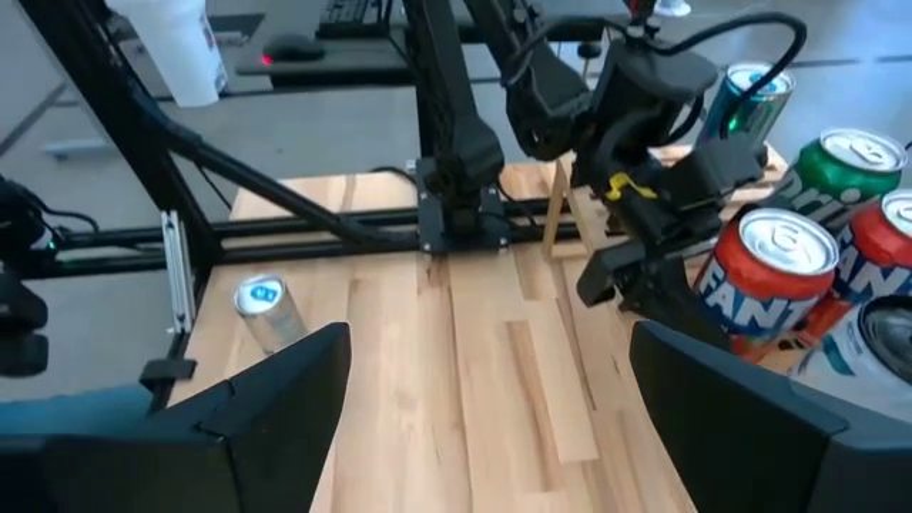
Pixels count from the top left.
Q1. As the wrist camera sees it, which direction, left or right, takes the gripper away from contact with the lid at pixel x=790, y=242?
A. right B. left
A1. B

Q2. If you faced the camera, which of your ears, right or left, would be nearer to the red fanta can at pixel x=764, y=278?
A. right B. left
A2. B

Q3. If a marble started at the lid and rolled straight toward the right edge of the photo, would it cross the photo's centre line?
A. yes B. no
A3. B

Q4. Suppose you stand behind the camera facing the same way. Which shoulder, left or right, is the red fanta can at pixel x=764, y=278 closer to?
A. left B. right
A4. B

